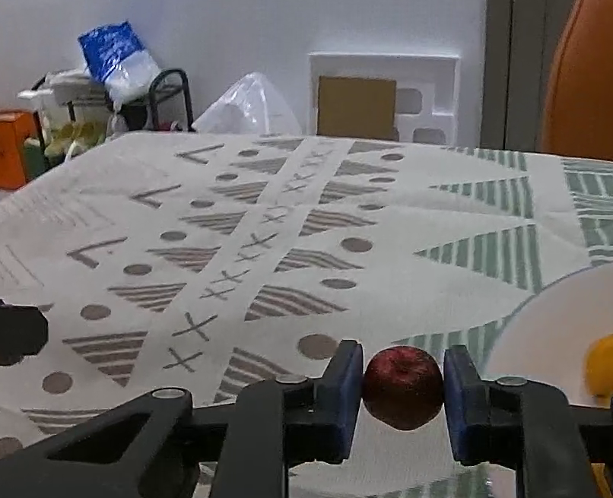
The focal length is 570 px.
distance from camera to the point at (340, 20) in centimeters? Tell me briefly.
163 centimetres, roughly.
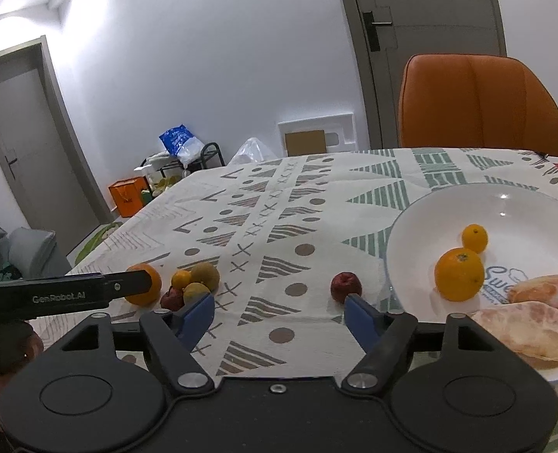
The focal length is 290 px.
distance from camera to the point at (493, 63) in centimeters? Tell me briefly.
50 centimetres, roughly.
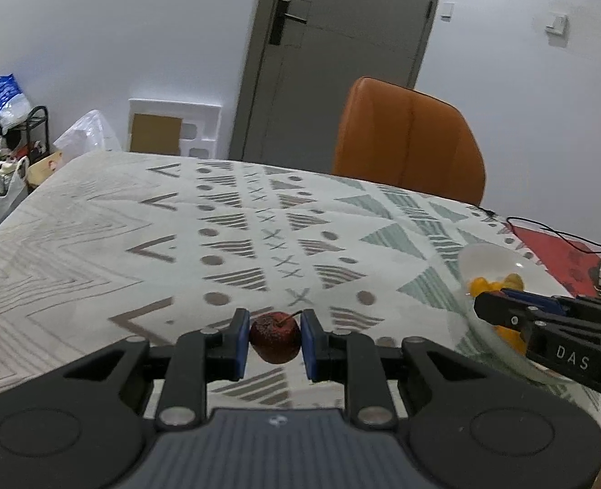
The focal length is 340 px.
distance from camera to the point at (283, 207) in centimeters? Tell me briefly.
39 centimetres, roughly.
